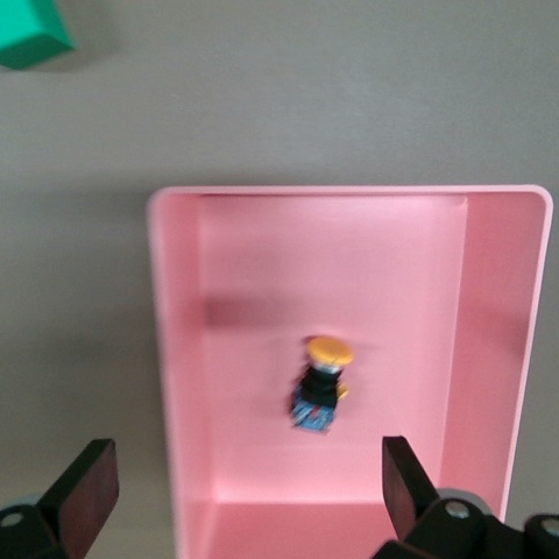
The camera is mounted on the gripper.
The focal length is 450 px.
In a sideways sweep starting at the far left edge of the camera view, does the gripper line up with the green cube at pixel (14, 34) after or before its current spot? Before
With the picture turned half a revolution, where would the green cube at pixel (14, 34) lie relative to the gripper, right or left? Right
